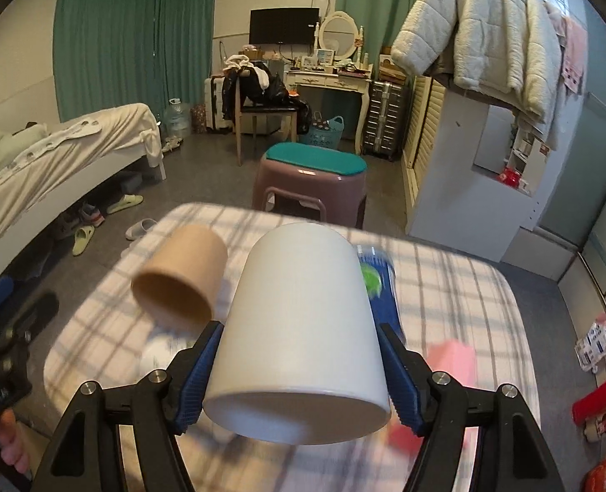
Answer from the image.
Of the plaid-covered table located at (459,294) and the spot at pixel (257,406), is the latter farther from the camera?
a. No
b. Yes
a. No
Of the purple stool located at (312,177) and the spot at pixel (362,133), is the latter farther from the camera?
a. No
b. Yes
b. Yes
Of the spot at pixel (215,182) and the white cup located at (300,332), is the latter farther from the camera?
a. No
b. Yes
a. No
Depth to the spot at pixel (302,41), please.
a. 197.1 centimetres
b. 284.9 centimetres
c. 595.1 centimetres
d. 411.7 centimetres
a. 197.1 centimetres
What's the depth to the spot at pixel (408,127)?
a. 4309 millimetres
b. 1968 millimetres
b. 1968 millimetres
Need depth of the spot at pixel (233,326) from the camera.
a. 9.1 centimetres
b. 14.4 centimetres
a. 9.1 centimetres
